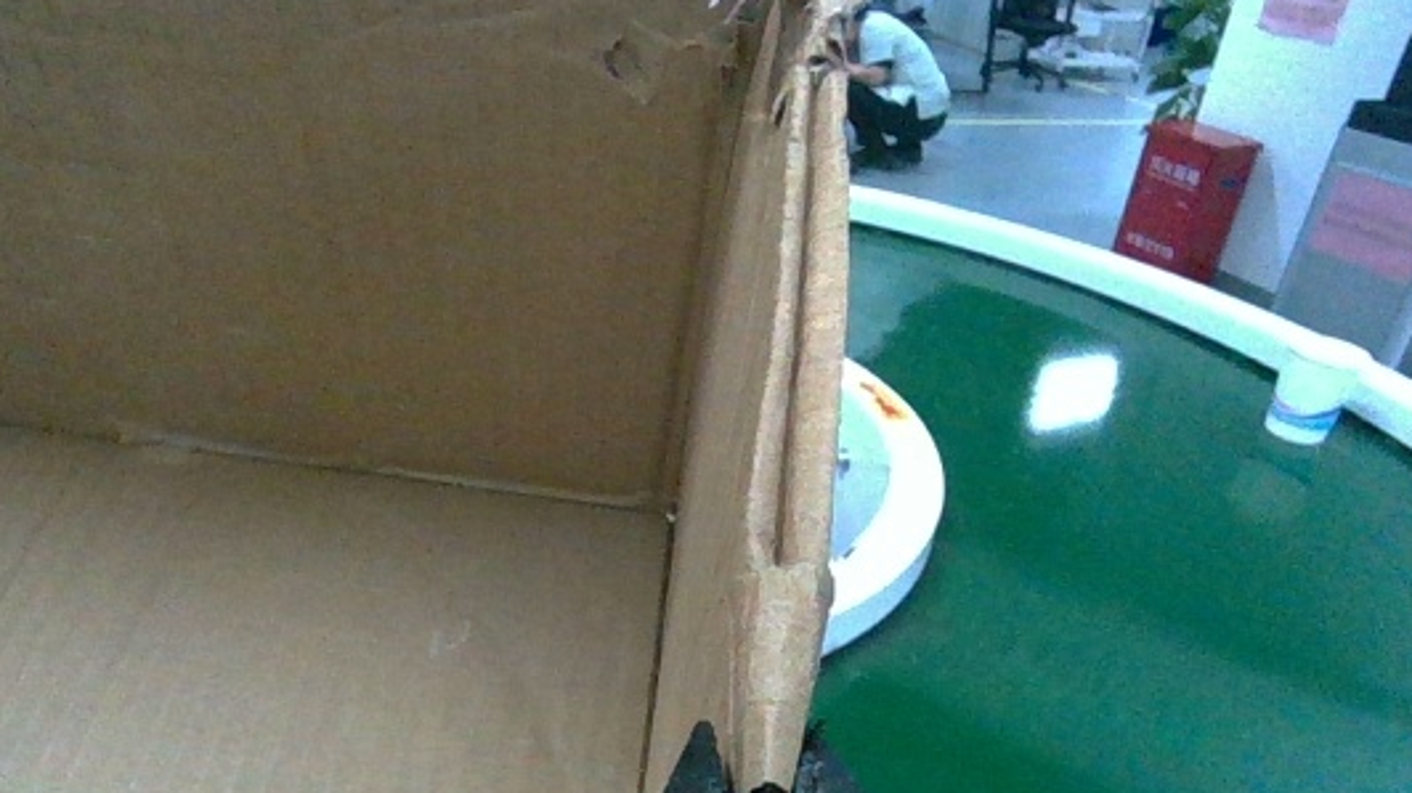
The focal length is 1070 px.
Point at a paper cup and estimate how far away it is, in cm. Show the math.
Location: (1317, 377)
Edges: (1284, 440), (1339, 339)
Size in pixels = sqrt((1339 - 1284)**2 + (440 - 339)**2) = 115 px
True size ~ 10.3 cm
Depth = focal length * true size / size in pixels = 1070 * 10.3 / 115 = 95.8 cm
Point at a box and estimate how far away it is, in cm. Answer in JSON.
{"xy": [314, 247], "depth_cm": 27.1}
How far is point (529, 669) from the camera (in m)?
0.30
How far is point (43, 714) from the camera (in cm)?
28.2
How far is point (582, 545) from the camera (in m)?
0.33
